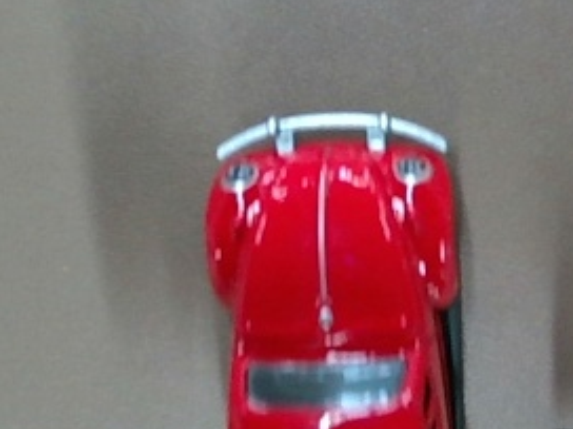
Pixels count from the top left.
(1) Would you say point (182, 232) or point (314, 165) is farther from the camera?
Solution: point (182, 232)
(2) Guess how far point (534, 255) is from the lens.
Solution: 15.4 cm
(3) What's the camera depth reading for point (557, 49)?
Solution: 14.6 cm
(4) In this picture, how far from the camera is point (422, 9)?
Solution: 15.0 cm
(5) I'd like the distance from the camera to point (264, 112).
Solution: 15.8 cm
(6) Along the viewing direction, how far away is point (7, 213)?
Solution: 17.1 cm
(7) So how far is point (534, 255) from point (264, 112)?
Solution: 5.9 cm
